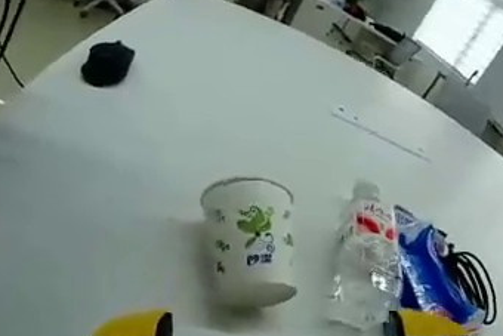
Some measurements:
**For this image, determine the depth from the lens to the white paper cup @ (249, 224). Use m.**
roughly 0.207 m

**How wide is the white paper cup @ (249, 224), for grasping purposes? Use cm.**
roughly 6.0 cm

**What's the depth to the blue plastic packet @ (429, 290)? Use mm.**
roughly 286 mm

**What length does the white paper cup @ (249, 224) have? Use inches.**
roughly 3.6 in

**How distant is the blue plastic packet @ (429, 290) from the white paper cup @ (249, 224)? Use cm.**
roughly 21.5 cm

